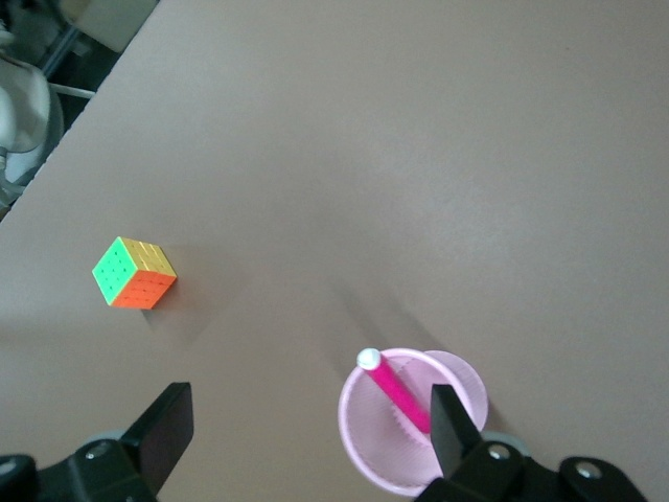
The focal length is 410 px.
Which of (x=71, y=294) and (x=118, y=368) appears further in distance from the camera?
(x=71, y=294)

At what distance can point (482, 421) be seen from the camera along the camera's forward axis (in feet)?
1.00

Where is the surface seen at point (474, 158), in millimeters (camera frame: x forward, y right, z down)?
(366, 124, -88)

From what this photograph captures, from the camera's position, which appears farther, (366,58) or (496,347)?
(366,58)

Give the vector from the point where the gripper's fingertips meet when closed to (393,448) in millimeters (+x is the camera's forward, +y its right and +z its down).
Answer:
(148, 54, 87)

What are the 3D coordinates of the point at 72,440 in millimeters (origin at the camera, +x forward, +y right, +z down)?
(539, -355, 249)

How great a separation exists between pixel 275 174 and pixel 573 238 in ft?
1.01

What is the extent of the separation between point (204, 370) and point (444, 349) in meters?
0.27

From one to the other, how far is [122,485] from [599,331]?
1.063 ft

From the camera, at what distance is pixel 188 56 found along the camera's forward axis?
0.57 m

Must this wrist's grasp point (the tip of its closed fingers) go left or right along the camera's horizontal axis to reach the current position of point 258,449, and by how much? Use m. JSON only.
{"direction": "left", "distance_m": 0.070}

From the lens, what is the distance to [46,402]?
58.0 centimetres

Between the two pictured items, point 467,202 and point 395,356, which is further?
point 467,202

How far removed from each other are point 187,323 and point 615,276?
0.43m

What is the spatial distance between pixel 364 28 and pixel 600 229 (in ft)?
1.05

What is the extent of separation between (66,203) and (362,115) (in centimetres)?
51.4

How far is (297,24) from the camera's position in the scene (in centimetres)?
49.3

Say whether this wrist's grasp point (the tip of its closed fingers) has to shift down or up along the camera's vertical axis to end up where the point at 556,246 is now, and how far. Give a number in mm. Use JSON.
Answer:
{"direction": "up", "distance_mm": 70}

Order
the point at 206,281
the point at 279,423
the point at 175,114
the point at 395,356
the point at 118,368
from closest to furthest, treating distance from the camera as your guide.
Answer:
the point at 395,356
the point at 279,423
the point at 206,281
the point at 118,368
the point at 175,114

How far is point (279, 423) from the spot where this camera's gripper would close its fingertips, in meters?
0.27

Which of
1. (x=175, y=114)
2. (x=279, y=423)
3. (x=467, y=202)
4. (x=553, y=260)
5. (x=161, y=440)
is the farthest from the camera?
(x=175, y=114)

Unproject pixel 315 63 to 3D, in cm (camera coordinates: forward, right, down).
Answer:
(46.9, -2.6, -22.3)

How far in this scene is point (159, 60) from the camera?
601 millimetres

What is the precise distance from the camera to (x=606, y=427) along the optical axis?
0.946 feet

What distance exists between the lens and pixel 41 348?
0.61 metres

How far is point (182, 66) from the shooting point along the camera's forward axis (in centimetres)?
57.5

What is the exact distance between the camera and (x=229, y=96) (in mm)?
523
